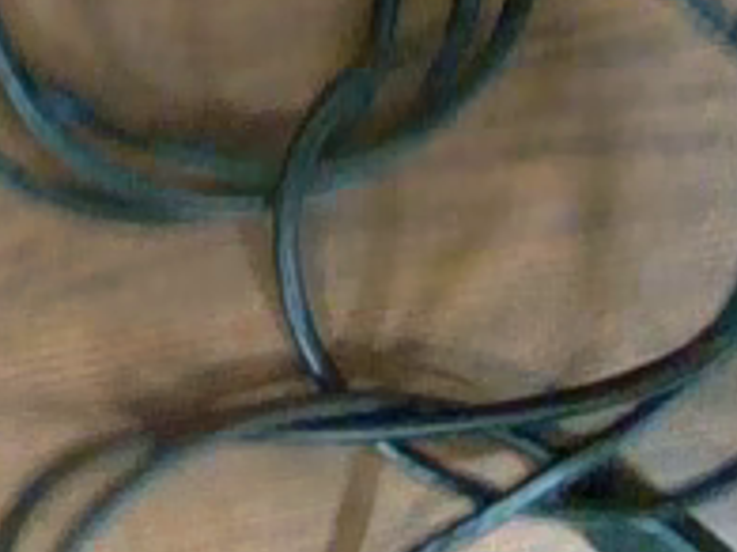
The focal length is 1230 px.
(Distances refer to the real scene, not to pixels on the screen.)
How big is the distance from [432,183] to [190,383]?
0.229 feet

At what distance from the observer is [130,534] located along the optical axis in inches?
10.78

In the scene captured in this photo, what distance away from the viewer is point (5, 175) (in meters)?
0.259

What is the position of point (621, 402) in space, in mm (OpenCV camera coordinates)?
(54, 28, 293)

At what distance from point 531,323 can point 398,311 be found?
30 millimetres

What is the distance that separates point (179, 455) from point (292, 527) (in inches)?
1.22

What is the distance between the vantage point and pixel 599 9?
0.942ft

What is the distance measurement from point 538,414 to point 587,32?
0.085m

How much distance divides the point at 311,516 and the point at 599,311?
0.079m

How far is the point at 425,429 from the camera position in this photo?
28.3 centimetres

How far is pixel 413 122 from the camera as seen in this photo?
277mm

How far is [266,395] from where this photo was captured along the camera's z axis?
0.913 ft

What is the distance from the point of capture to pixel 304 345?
0.907 feet

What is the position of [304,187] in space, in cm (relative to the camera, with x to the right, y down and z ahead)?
(-1.5, -1.9, 27.3)

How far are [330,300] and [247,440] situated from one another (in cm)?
3.6

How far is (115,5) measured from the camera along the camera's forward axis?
0.262 meters

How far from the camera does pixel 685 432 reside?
302 mm

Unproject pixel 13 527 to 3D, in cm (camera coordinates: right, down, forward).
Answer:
(-8.0, 5.7, 26.7)
